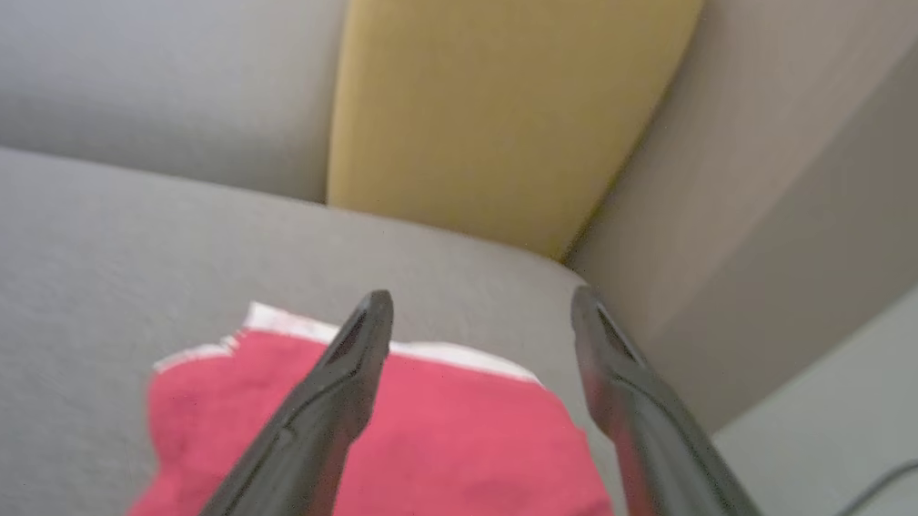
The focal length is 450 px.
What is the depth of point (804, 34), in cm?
32.5
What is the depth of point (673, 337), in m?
0.423
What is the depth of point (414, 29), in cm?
36.0
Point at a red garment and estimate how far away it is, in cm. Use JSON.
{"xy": [471, 482], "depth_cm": 17.1}
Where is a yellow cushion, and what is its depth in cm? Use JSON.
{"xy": [524, 6], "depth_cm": 35.1}
